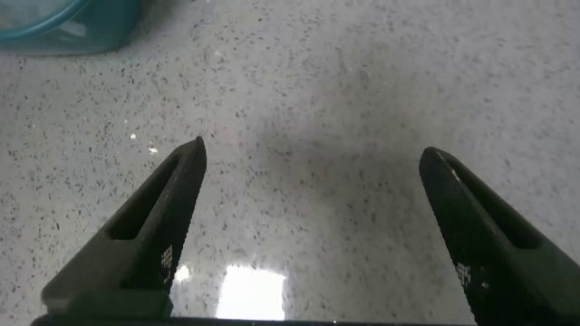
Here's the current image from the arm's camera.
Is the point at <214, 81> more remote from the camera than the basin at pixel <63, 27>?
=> yes
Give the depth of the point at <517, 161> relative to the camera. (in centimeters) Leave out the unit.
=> 22.1
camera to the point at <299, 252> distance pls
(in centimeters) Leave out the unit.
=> 22.0
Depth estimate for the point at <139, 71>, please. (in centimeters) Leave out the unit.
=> 24.2
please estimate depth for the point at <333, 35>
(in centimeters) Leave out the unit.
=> 23.9
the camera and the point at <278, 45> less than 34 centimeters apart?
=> yes
